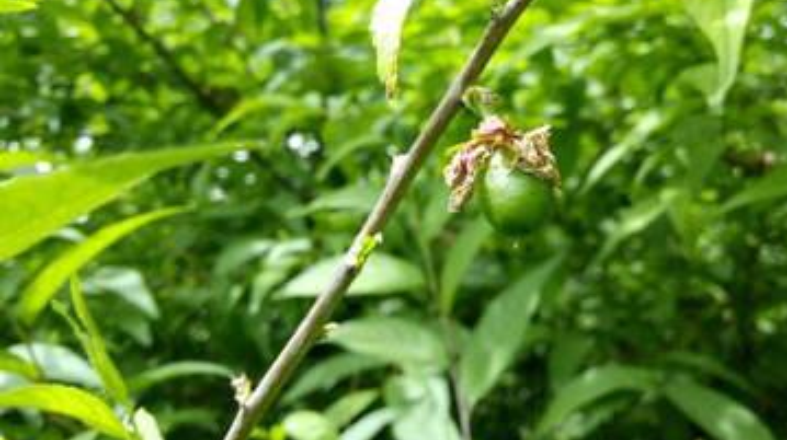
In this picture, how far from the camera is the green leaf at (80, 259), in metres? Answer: The green leaf at (80, 259) has a depth from the camera of 0.231 metres.
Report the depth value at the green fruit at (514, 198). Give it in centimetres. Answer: In camera coordinates, the green fruit at (514, 198) has a depth of 21.6 centimetres.
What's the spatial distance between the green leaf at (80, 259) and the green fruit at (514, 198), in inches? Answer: distance from the green leaf at (80, 259) to the green fruit at (514, 198) is roughly 2.1 inches
